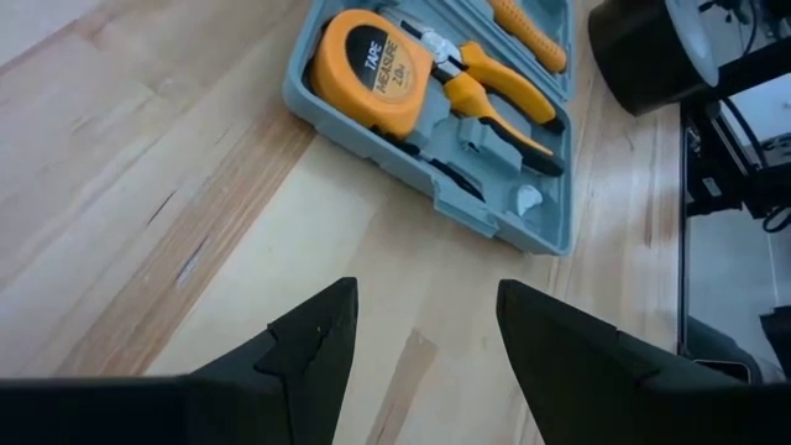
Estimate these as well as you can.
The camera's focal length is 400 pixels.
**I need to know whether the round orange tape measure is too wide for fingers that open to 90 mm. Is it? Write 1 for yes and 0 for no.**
0

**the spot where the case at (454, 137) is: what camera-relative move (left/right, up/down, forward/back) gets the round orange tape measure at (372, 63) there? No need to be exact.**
46 mm to the right / 24 mm down / 52 mm forward.

